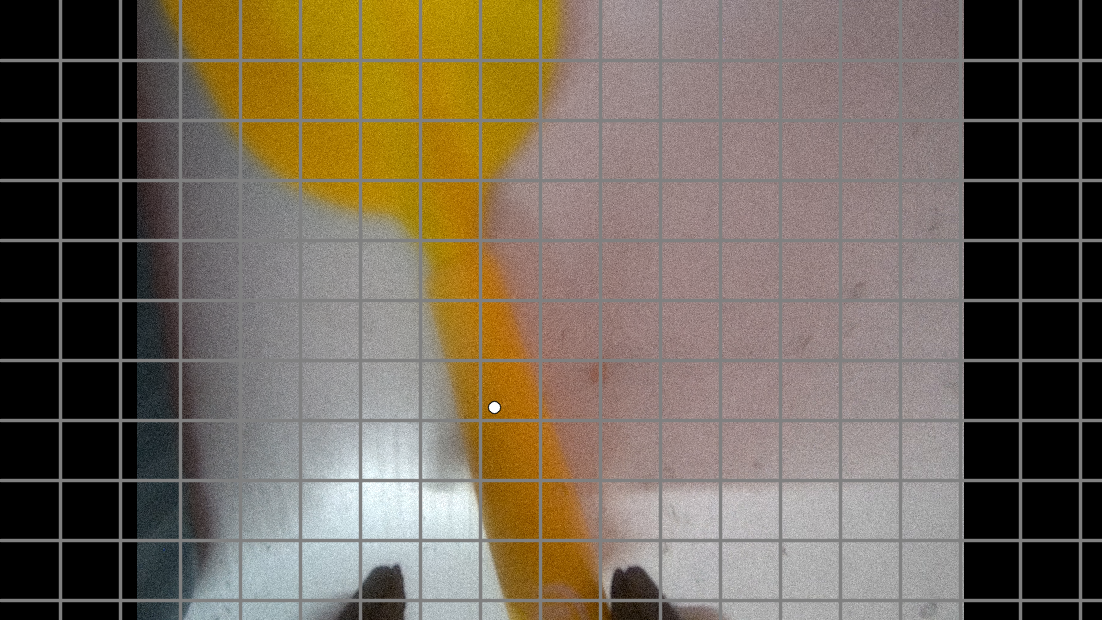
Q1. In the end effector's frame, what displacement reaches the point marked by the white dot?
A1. 1 cm left, 4 cm up, 1 cm forward

